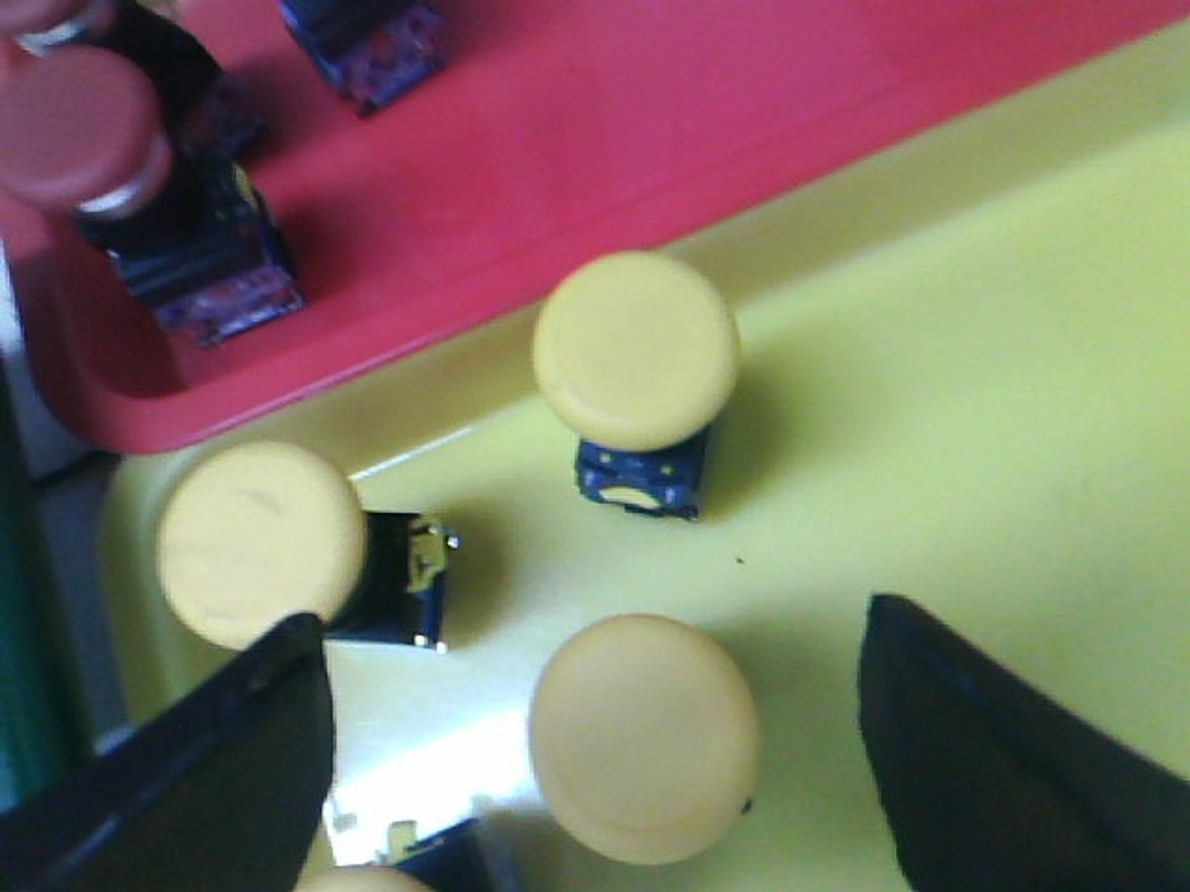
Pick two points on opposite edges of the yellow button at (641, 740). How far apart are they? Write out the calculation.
True span ≈ 3.8 cm
Edge pixels: (528, 740), (759, 740)
Span in the image = 759 - 528 = 231 px
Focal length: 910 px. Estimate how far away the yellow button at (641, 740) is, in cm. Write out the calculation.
Depth = focal length · true span / span in the image = 910 · 3.8 / 231 = 15.0 cm
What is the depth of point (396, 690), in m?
0.230
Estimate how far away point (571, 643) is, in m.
0.158
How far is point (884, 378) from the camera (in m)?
0.239
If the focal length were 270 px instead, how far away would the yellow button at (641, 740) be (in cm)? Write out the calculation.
Depth = focal length · true span / span in the image = 270 · 3.8 / 231 = 4.4 cm
